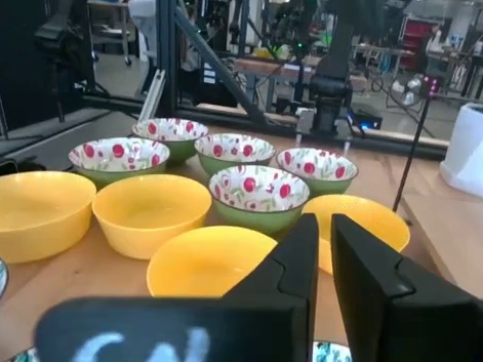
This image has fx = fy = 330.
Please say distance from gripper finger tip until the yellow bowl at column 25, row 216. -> 15.5 in
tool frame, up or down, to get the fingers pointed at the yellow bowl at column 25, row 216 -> down
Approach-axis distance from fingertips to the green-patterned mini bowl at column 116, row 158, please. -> 14.0 in
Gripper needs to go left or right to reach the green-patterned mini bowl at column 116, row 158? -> left
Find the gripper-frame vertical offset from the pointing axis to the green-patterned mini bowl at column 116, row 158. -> 3.4 in down
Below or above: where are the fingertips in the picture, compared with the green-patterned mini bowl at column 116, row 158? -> below
